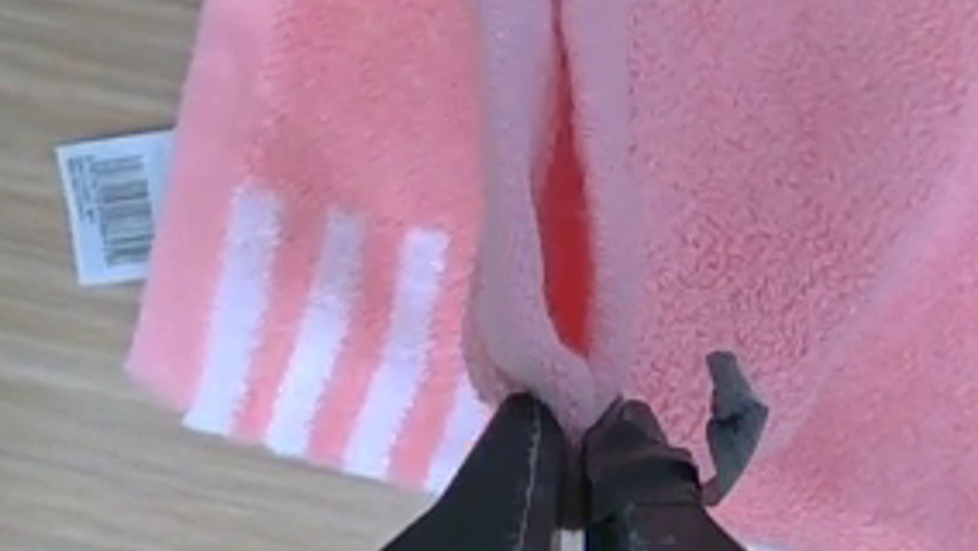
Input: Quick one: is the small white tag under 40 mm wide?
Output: yes
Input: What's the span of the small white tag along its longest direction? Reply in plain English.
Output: It's about 30 mm long.
